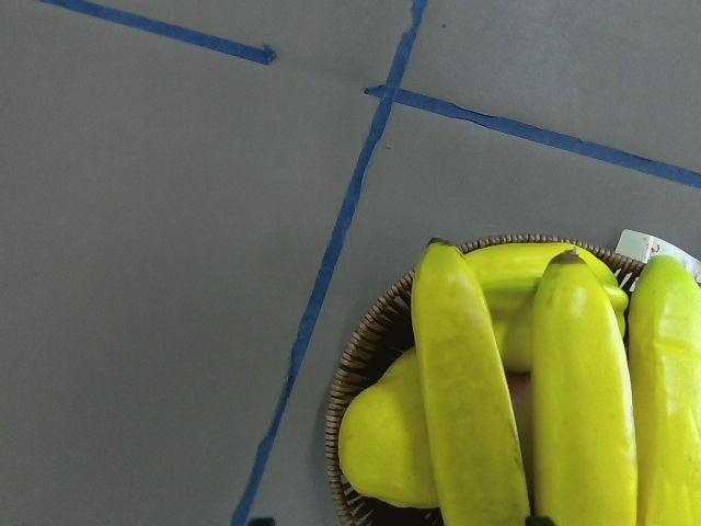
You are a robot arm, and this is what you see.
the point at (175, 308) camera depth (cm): 35
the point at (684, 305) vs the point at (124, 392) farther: point at (124, 392)
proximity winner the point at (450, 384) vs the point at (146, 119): point at (450, 384)
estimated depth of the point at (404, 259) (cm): 34
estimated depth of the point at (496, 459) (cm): 21
